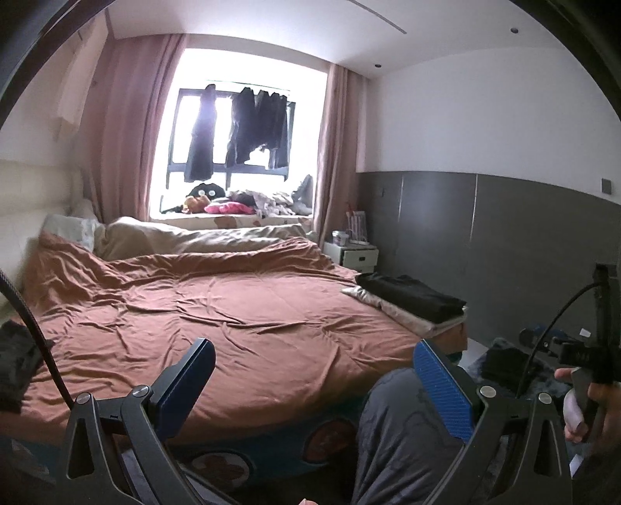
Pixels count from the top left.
So how far away from us is the spot at pixel column 344, row 150 in this picture?
[A] 2.09 metres [B] 1.02 metres [C] 4.28 metres
Answer: A
Less than 1 metre from the camera: is that where the brown cover at column 217, row 311 is?
[A] Yes [B] No
Answer: A
Estimate the distance between the camera and the spot at pixel column 286, row 241.
[A] 0.28 metres [B] 0.84 metres [C] 1.46 metres [D] 0.48 metres
Answer: C
Now find how far the brown cover at column 217, row 311 is from the spot at pixel column 344, row 150.
[A] 1.28 metres [B] 3.06 metres [C] 1.98 metres
Answer: C
Figure out whether the spot at pixel column 320, row 118 or the spot at pixel column 119, row 204 is nearer the camera.
[A] the spot at pixel column 320, row 118 [B] the spot at pixel column 119, row 204
Answer: B
How far is the spot at pixel column 339, row 157 from me, looking through this camera?
[A] 2.07 metres [B] 0.95 metres
Answer: A
Estimate the real-world distance between the spot at pixel column 340, row 79 and the spot at pixel column 286, row 241.
[A] 1.30 metres [B] 1.85 metres [C] 2.63 metres
Answer: B
